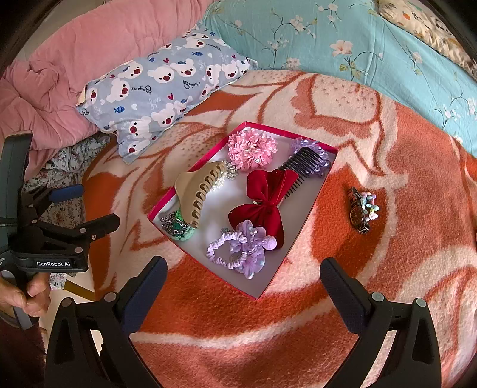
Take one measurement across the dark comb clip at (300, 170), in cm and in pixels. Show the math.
Real size ≈ 4.4 cm
Edges: (290, 157), (306, 178)
Size in the image = √((306 - 290)² + (178 - 157)²) = 26 px
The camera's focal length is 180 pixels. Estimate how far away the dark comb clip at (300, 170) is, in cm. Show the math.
Depth = focal length × real size / size in the image = 180 × 4.4 / 26 = 30.5 cm
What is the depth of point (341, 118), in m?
0.365
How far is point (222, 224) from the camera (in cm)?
27.2
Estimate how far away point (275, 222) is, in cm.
23.8
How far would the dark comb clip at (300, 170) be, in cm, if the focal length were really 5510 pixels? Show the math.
Depth = focal length × real size / size in the image = 5510 × 4.4 / 26 = 932.5 cm
